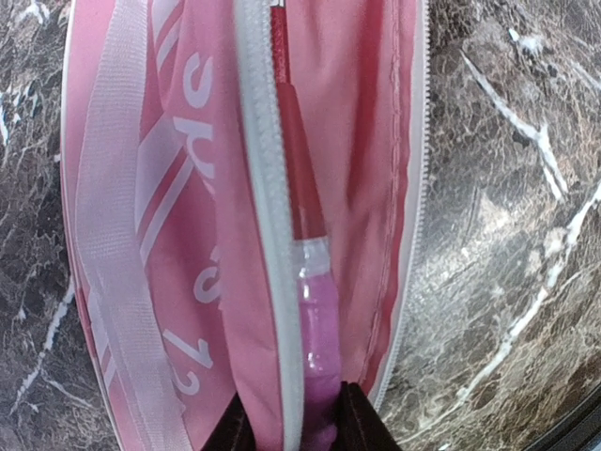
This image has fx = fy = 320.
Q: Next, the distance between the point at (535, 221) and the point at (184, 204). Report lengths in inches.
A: Roughly 5.2 inches in a straight line.
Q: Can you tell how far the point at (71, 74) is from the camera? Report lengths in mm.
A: Around 109 millimeters.
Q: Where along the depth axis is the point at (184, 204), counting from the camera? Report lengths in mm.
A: It's about 101 millimeters away.
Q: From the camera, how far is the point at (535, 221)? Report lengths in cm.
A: Roughly 10.2 centimeters from the viewpoint.
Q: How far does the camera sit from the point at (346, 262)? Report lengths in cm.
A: The camera is 10.2 centimeters from the point at (346, 262).
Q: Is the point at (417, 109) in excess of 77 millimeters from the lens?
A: Yes
